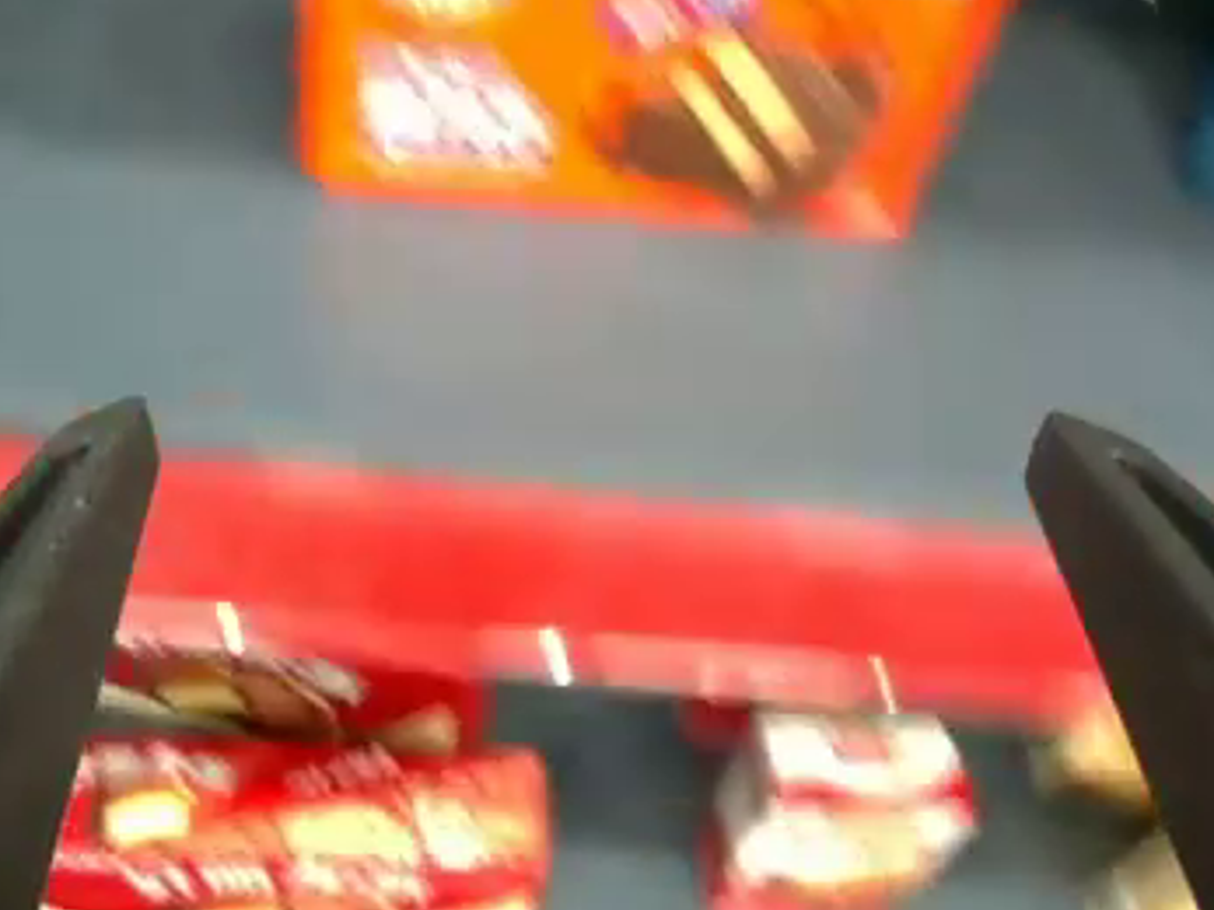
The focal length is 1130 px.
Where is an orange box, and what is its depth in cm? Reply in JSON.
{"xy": [659, 33], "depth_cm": 29.3}
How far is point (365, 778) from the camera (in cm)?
50.8
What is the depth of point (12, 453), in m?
0.249
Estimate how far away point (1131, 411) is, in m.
0.304
